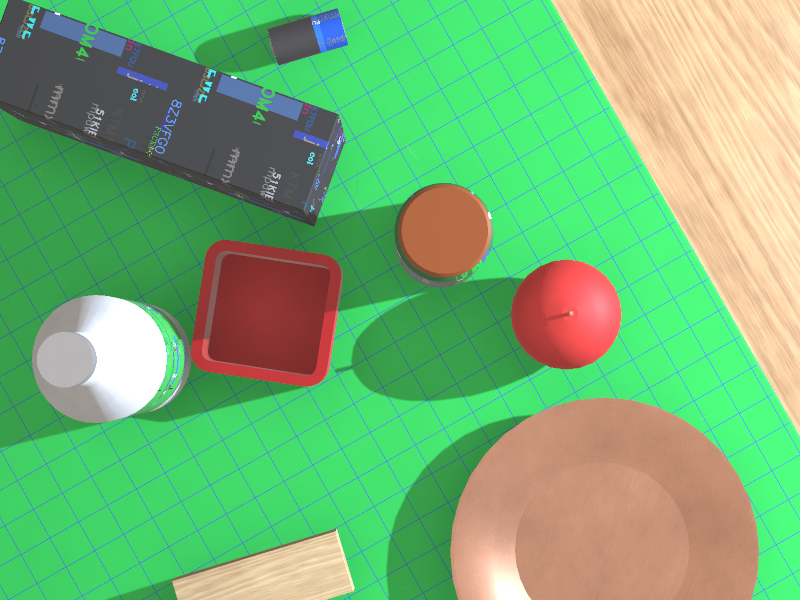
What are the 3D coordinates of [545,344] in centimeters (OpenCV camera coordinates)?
(9.5, 2.9, 135.7)

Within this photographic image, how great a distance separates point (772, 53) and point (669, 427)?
978mm

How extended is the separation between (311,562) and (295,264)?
20.2 cm

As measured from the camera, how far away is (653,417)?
4.575ft

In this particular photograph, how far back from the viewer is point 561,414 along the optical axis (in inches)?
54.89

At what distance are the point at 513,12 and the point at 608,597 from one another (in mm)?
405

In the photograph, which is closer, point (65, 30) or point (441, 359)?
point (65, 30)

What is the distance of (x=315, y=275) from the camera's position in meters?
1.414

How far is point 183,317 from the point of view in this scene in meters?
1.417

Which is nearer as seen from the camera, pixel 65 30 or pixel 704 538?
pixel 65 30

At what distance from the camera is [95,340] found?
115.6cm

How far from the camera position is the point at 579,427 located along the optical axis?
1.400m

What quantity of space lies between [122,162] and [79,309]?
230mm

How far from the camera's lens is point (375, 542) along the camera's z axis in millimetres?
1413

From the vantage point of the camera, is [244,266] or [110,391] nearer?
[110,391]

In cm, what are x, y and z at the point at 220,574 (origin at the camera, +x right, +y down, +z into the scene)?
(-12.0, 18.4, 138.9)

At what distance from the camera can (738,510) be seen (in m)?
1.394
